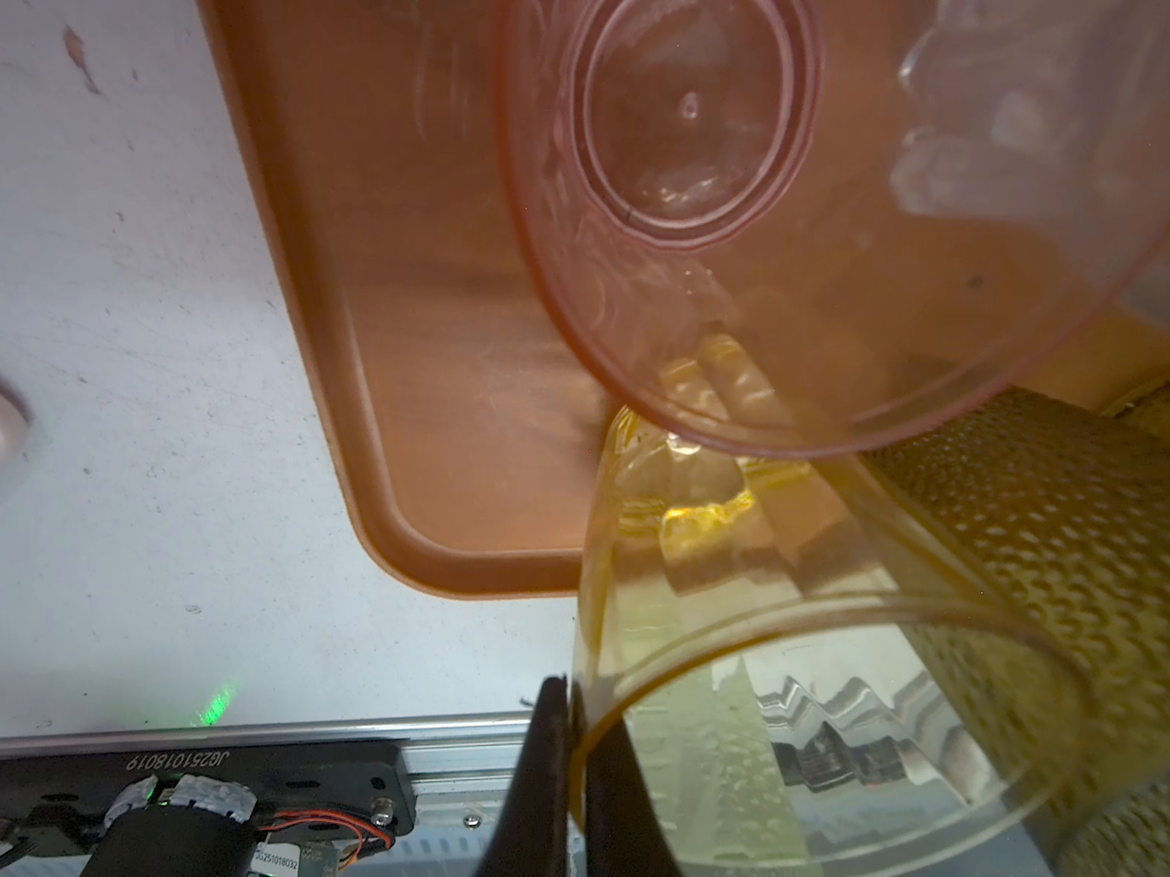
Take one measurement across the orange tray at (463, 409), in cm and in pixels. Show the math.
True span ~ 5.8 cm
Edge pixels: (294, 323), (518, 256)
Span in pixels = sqrt((518 - 294)**2 + (323 - 256)**2) = 234 px
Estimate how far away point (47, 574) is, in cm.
17.5
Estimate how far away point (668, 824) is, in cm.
10.3
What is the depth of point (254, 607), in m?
0.188
